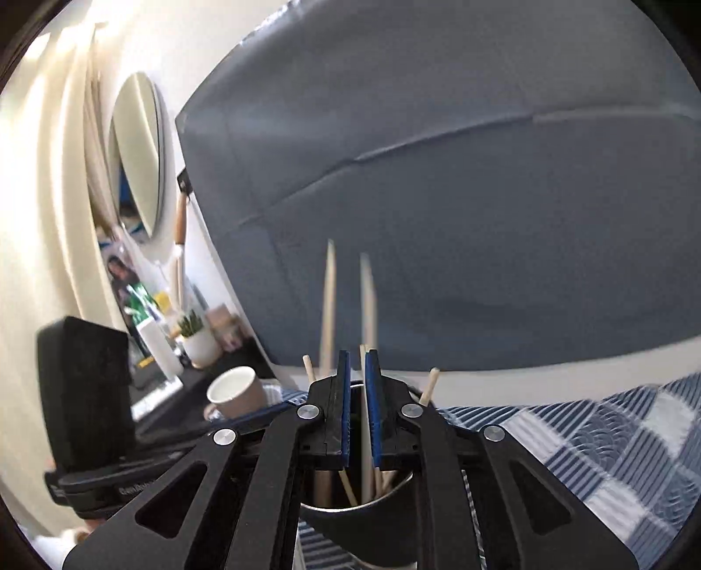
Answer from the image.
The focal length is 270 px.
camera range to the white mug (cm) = 38
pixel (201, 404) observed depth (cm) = 46
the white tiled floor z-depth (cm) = not visible
